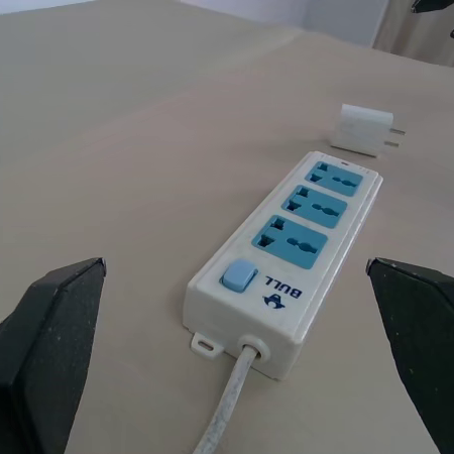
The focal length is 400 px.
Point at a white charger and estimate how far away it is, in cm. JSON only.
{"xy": [363, 128], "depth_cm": 35.1}
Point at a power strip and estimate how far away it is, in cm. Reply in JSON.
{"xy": [255, 297], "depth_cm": 17.2}
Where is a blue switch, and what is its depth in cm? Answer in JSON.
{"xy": [240, 272], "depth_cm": 17.8}
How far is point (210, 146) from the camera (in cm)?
32.9
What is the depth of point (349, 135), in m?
0.35
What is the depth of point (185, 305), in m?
0.18
